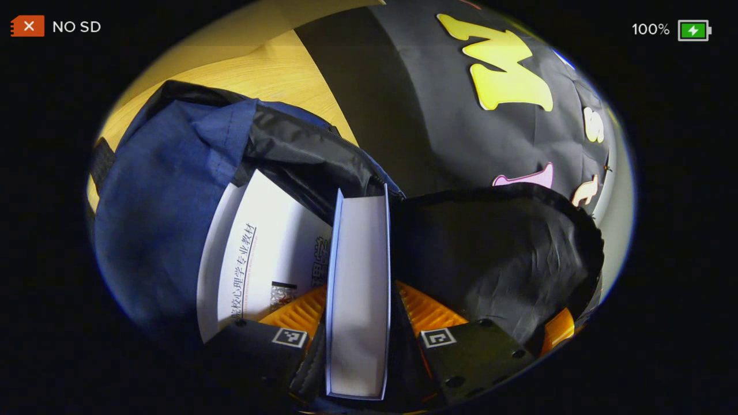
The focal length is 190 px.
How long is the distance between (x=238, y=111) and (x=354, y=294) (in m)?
0.152

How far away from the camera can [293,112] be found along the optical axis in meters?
0.177

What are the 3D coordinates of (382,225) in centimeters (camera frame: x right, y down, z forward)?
(0.9, 1.1, 11.8)

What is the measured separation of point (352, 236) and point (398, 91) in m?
0.352

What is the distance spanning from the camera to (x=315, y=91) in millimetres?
252

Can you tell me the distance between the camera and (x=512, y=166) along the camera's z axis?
0.395 metres

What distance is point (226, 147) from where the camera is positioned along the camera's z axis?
86 mm

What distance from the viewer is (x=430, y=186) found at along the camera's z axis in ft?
1.624

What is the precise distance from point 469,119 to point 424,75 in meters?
0.152

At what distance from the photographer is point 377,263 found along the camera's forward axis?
0.341 feet

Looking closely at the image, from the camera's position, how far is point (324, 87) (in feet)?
0.915

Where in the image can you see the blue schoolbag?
(162, 196)

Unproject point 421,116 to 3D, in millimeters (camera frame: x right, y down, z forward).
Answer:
(117, -232, 337)

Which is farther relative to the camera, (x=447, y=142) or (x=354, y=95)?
(x=447, y=142)

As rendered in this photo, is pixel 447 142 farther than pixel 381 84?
Yes

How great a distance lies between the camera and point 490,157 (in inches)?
15.33

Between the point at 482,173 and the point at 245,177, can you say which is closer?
the point at 245,177

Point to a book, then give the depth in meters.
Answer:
(358, 271), 0.103 meters

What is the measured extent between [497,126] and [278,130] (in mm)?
472
